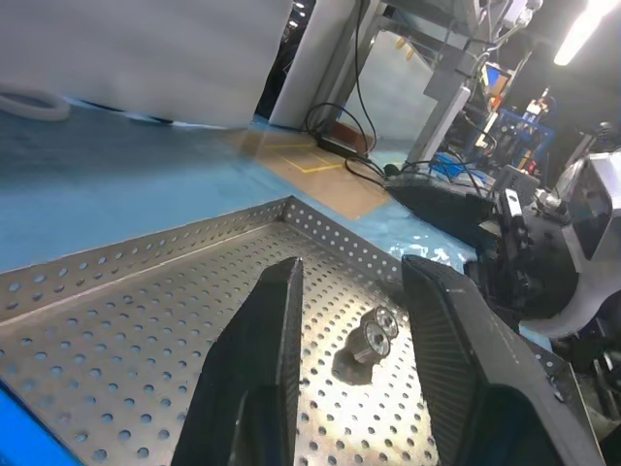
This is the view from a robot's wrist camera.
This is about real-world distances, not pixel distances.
Question: Measure how far the point at (141, 111) and the point at (415, 309) are from each other. Roughly is fine.
Answer: 678 mm.

Question: camera to the point at (415, 309) longer than camera to the point at (424, 188)?
Answer: No.

Question: From the point at (424, 188), how far is the point at (272, 23)? Roughly is fine.
Answer: 666 mm.

Question: The point at (13, 316) and the point at (255, 153): distance? Roughly is fine.
Answer: 567 mm.

